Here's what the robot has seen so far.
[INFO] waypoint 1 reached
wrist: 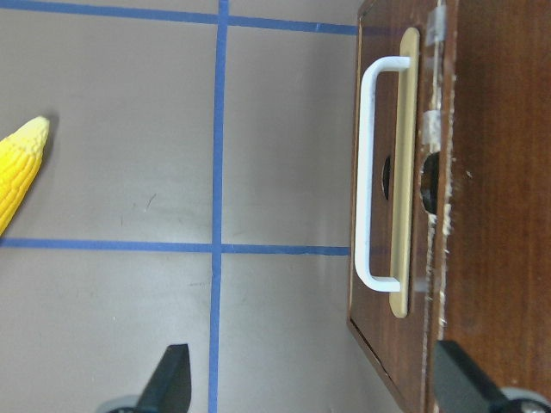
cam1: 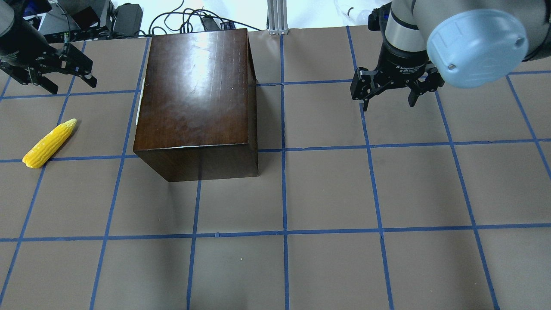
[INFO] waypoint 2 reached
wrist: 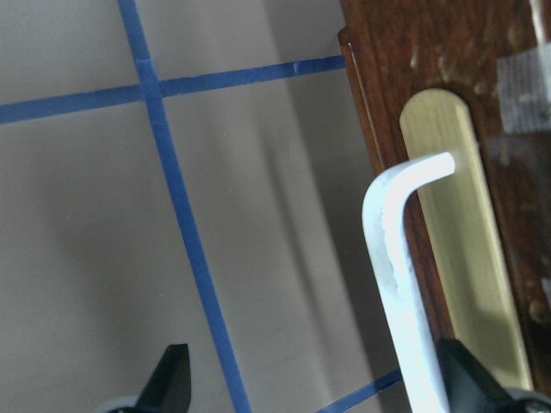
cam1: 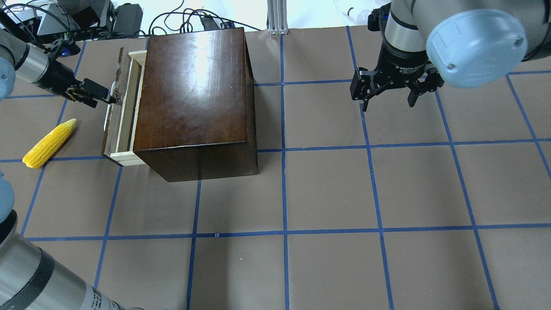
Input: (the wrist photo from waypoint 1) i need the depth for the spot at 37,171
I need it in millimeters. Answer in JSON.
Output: {"result_mm": 404}
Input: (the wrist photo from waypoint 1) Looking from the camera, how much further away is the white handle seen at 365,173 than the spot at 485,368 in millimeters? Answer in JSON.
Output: {"result_mm": 47}
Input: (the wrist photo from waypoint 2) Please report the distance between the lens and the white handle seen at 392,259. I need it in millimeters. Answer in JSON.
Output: {"result_mm": 134}
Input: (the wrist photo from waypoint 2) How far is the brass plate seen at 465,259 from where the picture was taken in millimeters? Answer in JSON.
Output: {"result_mm": 158}
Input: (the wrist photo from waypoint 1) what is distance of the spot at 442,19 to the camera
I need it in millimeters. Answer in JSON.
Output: {"result_mm": 239}
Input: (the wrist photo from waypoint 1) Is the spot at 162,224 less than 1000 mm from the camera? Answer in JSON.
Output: {"result": true}
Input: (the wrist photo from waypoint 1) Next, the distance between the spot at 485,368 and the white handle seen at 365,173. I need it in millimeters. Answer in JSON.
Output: {"result_mm": 152}
